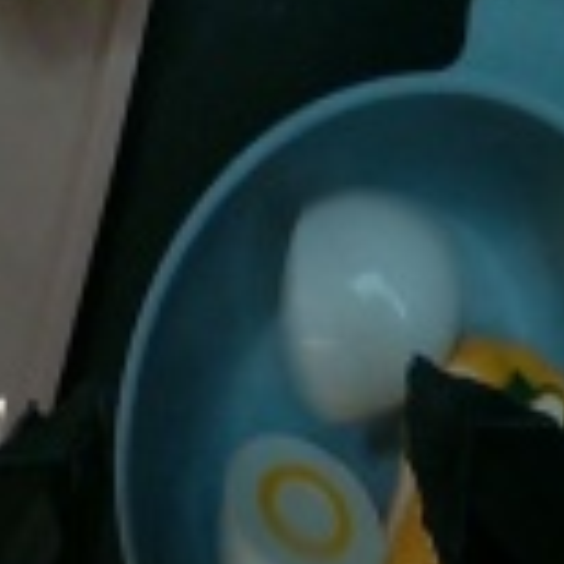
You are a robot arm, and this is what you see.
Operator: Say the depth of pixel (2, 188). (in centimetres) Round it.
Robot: 22 cm
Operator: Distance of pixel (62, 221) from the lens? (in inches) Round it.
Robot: 9 in
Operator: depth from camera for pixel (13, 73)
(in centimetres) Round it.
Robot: 22 cm
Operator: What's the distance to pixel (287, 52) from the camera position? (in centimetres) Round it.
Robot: 22 cm
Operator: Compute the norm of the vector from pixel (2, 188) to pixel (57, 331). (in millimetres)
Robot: 31 mm
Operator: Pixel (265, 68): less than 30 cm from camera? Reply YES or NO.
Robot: YES
